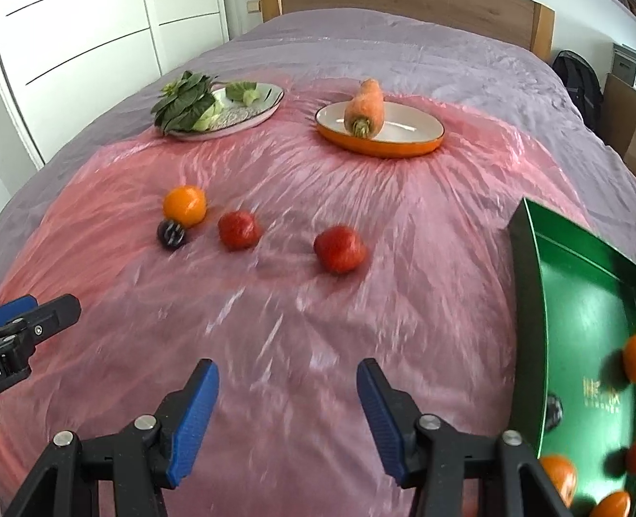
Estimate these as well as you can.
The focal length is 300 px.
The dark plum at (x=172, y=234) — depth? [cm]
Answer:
22.2 centimetres
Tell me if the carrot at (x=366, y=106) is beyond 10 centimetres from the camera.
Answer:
yes
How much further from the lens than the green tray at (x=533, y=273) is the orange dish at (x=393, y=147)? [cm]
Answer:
13.0 centimetres
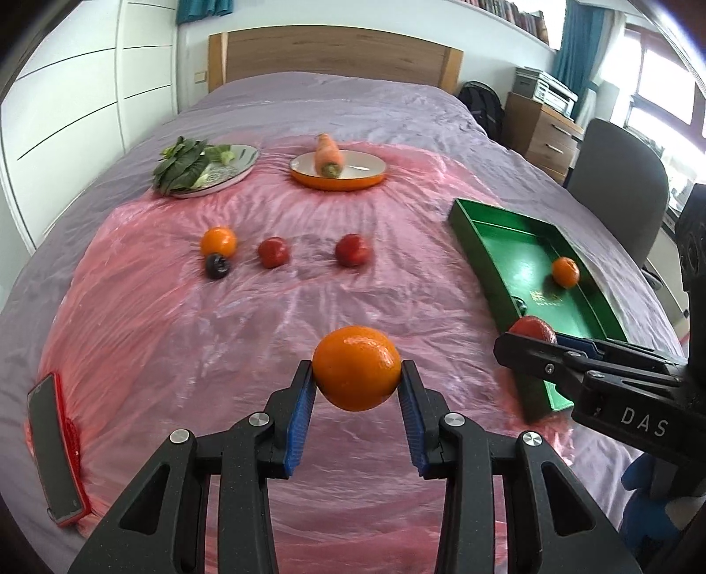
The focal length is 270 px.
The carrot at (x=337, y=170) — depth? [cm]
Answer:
38.3 centimetres
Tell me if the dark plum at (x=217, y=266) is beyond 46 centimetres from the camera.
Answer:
no
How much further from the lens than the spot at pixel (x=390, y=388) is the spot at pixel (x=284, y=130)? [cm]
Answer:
45.2 centimetres
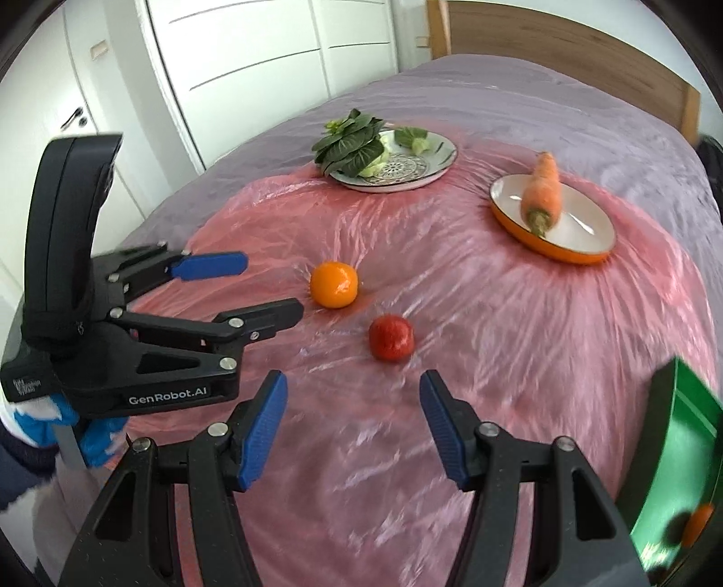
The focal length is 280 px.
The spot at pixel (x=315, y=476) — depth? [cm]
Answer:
14.7 centimetres
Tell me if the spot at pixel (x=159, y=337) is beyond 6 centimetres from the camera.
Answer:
yes
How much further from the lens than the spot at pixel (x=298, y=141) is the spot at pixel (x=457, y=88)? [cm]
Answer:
17.2 centimetres
